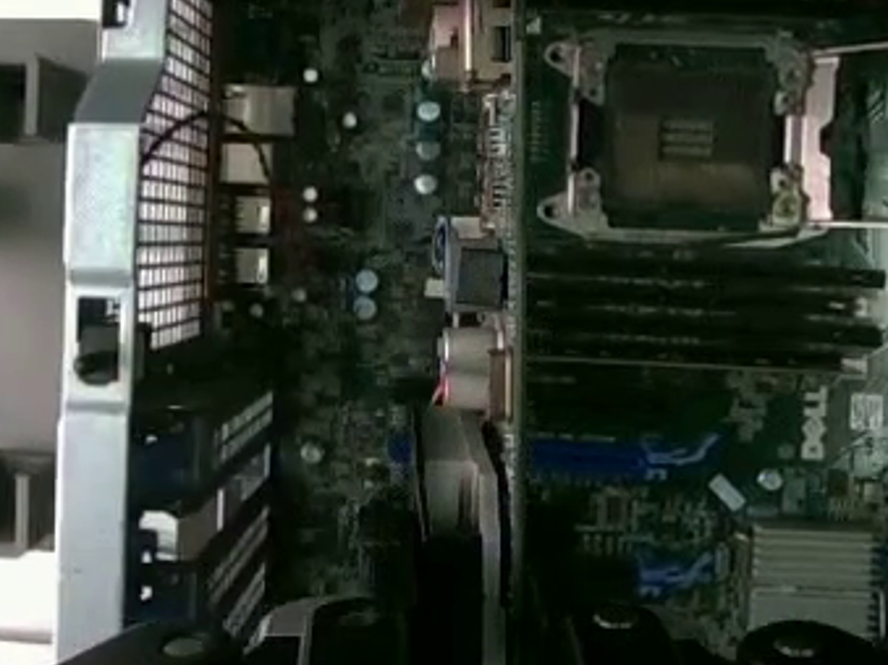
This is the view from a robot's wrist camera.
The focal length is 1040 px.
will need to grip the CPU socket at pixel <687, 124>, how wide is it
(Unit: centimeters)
8.5 cm
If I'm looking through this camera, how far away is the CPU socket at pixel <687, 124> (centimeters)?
36.7 cm
